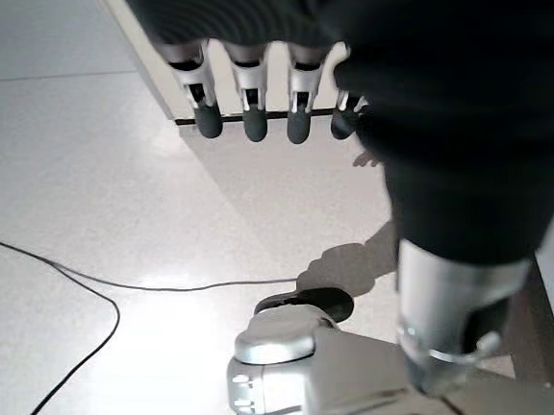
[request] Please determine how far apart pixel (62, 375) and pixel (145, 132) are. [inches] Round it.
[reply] Approximately 21 inches.
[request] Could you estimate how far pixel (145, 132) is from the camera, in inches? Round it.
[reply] Approximately 28 inches.
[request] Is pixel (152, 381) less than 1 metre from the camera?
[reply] Yes.
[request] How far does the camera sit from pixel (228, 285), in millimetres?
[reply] Approximately 596 millimetres.
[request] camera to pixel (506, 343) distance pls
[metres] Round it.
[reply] Approximately 0.55 metres.
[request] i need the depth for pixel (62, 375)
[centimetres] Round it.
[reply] Approximately 54 centimetres.
